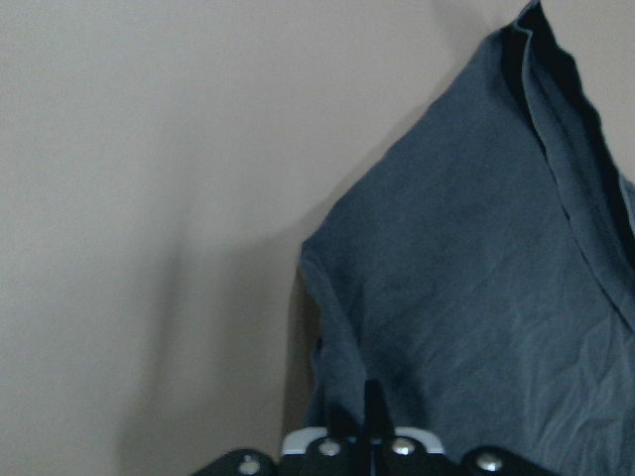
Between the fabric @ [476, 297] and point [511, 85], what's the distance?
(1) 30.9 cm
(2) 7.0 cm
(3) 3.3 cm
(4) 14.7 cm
(4) 14.7 cm
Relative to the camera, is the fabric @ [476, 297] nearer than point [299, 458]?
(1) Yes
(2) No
(2) No
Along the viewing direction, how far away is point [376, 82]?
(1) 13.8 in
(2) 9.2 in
(2) 9.2 in
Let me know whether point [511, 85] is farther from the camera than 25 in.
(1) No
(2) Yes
(1) No
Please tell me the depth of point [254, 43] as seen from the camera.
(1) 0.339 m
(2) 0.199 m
(2) 0.199 m
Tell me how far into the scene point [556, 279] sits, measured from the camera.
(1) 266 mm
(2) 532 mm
(1) 266 mm
